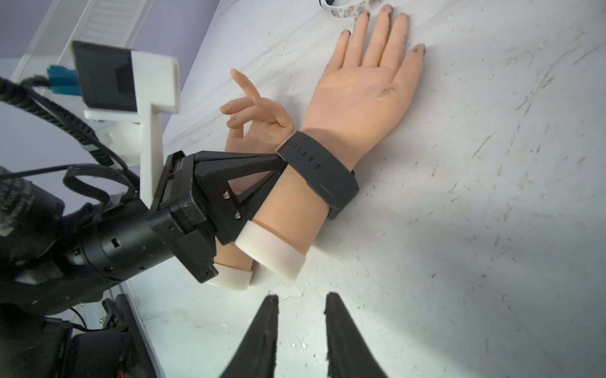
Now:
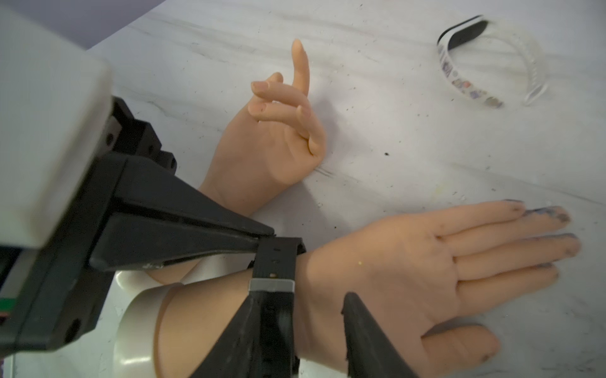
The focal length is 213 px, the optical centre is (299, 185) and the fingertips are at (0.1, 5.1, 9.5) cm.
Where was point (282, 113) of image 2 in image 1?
[248, 113]
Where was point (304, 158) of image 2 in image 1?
[280, 132]
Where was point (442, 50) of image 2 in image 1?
[325, 6]
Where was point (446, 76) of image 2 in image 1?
[339, 17]
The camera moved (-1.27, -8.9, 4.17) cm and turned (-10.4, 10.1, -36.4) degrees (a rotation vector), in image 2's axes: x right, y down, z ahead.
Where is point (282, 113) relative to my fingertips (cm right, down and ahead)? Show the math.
In image 1: (248, 113)
Lens distortion: small
Corrected for the turn = (248, 113) rotated by (10.4, -10.1, 36.4) degrees = (276, 33)
Shift in y = 33 − 113 = -80 px
Pixels from centre = 33 − 185 = -152 px
Depth = (focal length × move down − pixels from centre × move ahead) ÷ shift = (213 × (-8.9) − (-152) × 4.17) ÷ (-80) = (-1895.7 − (-633.84)) ÷ (-80) = -1261.86 ÷ (-80) = 15.8 cm
Right of the camera ≈ -1.2 cm
Down from the camera ≈ -5.0 cm
From the fingertips = (right, down, depth) − fingertips = (-1.2, -5.0, 15.8) − (0.1, 5.1, 9.5) = (-1.3, -10.1, 6.3) cm
Would the fingertips close on that exact spot? no
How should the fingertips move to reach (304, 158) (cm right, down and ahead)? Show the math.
In image 1: (280, 132)
Lens distortion: small
Corrected for the turn = (280, 132) rotated by (10.4, -10.1, 36.4) degrees = (293, 77)
Shift in y = 77 − 158 = -81 px
Pixels from centre = 77 − 185 = -108 px
Depth = (focal length × move down − pixels from centre × move ahead) ÷ shift = (213 × (-8.9) − (-108) × 4.17) ÷ (-81) = (-1895.7 − (-450.36)) ÷ (-81) = -1445.34 ÷ (-81) = 17.8 cm
Right of the camera ≈ 0.4 cm
Down from the camera ≈ -2.1 cm
From the fingertips = (right, down, depth) − fingertips = (0.4, -2.1, 17.8) − (0.1, 5.1, 9.5) = (0.3, -7.2, 8.3) cm
Would the fingertips close on that exact spot? no
